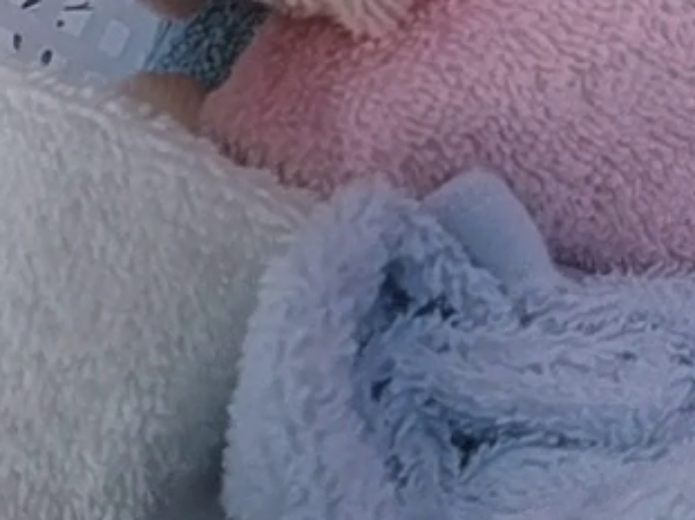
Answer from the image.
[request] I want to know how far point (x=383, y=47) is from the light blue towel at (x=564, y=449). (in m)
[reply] Approx. 0.047 meters
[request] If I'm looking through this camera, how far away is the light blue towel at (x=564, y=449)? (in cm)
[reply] Approx. 7.2 centimeters
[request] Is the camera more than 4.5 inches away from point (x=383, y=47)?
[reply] No
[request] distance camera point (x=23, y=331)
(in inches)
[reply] Approx. 3.1 inches
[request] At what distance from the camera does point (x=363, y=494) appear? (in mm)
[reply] Approx. 67 millimeters
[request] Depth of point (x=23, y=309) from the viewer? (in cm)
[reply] Approx. 7.9 centimeters
